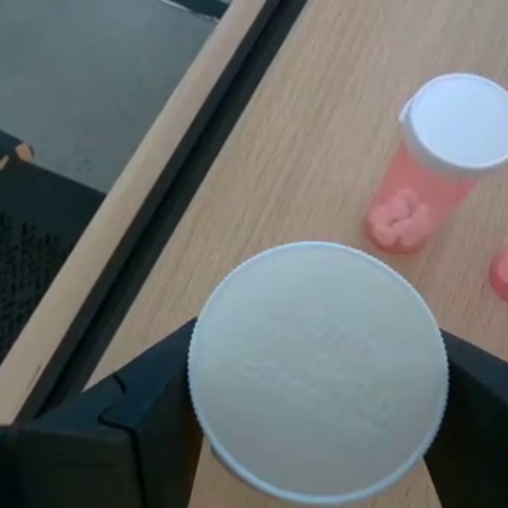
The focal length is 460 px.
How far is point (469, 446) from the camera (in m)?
0.07
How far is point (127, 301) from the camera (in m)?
0.15
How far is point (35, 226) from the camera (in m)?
0.49
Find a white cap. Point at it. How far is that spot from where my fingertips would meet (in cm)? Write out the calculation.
Where the fingertips would meet: pixel (302, 338), depth ≈ 11.0 cm
White cap: pixel (460, 115), depth ≈ 10.4 cm
Ahead = object depth - fingertip depth = 10.4 - 11.0 = -0.6 cm
Right of the fingertips ≈ 3.6 cm
Down from the fingertips ≈ -5.2 cm
Straight-line distance = sqrt(ahead^2 + right^2 + down^2) = sqrt((-0.6)^2 + 3.6^2 + (-5.2)^2) = 6.4 cm
